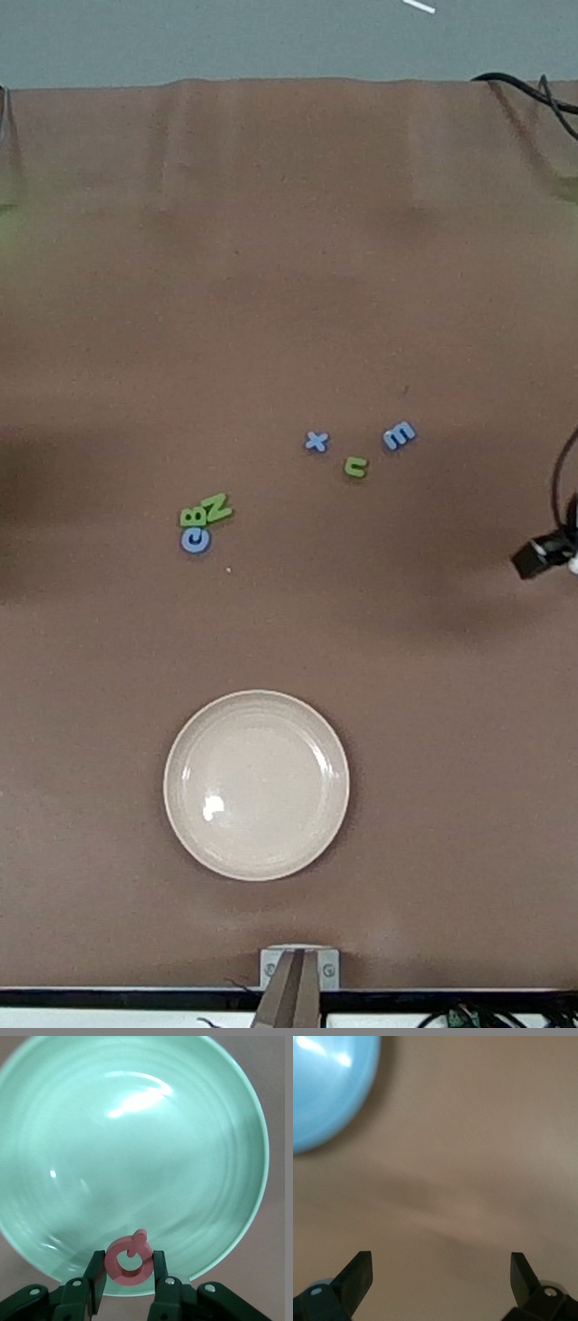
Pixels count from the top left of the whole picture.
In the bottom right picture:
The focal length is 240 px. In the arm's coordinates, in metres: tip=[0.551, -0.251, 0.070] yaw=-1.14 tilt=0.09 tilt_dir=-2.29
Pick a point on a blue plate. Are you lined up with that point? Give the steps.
Blue plate: at (306, 1086)
Going straight down, the gripper lands at: (443, 1225)
Error right in the picture ≈ -0.113 m
Error up in the picture ≈ 0.131 m
Picture right, in the arm's axes = (cos(yaw), sin(yaw)) = (cos(-1.14), sin(-1.14)) = (0.418, -0.909)
Picture up, in the arm's axes = (-sin(yaw), cos(yaw)) = (0.909, 0.418)
Move = error right * picture right + error up * picture up = -0.113 * (0.418, -0.909) + 0.131 * (0.909, 0.418) = (0.072, 0.157) m
Target = tip + move = (0.551, -0.251) + (0.072, 0.157) = (0.623, -0.094) m
Length of the move = sqrt(0.072^2 + 0.157^2) = 0.173 m
Lined up (within 0.02 m)? 0.173 >= 0.02, so no
